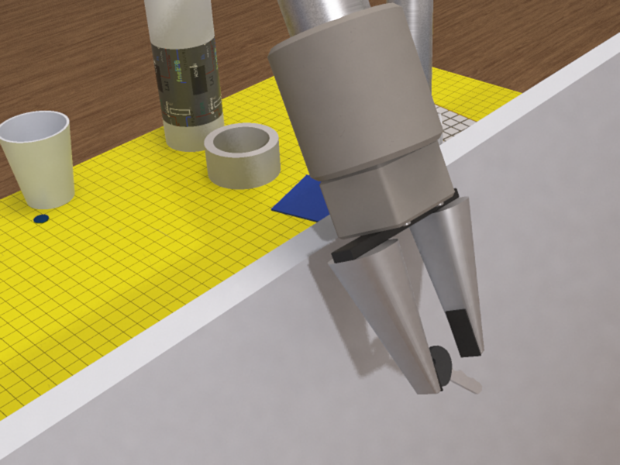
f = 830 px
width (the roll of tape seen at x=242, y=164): 9.6 centimetres
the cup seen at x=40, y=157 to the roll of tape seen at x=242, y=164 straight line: 25.1 centimetres
